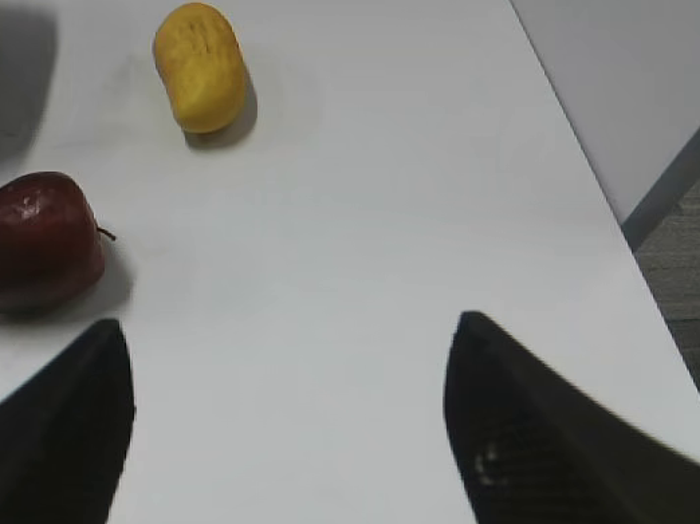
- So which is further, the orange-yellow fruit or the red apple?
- the orange-yellow fruit
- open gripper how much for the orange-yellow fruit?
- 0.059 m
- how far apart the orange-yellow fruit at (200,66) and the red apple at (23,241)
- 0.183 m
